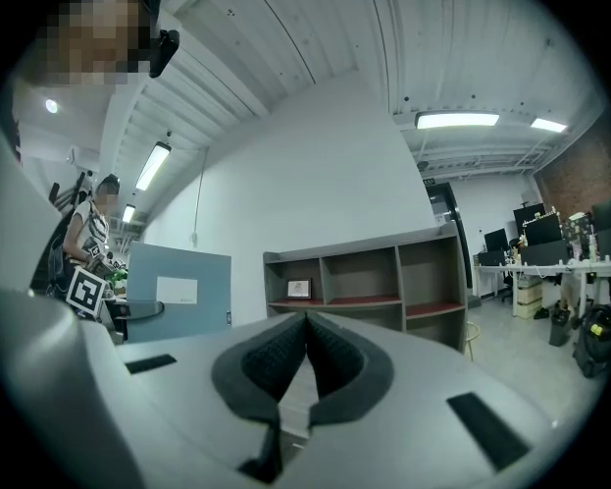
1. shelf visible? Reply YES or NO.
YES
2. Give an estimate of the distance between the surface at <246, 287> and the surface at <284, 292>.
33.7cm
